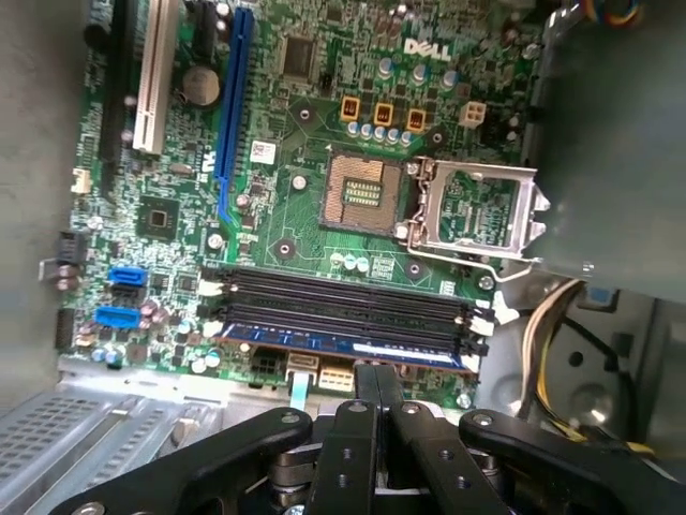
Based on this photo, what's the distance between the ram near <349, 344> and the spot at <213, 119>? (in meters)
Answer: ~0.144 m
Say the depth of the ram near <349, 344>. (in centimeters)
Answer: Roughly 23.0 cm.
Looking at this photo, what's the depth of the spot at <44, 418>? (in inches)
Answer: That's 8.4 in.
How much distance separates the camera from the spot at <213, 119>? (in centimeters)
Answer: Roughly 23.1 cm from the viewpoint.
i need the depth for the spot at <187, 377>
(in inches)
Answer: The camera is 10.1 in from the spot at <187, 377>.
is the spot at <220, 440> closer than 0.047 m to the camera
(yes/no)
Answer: no
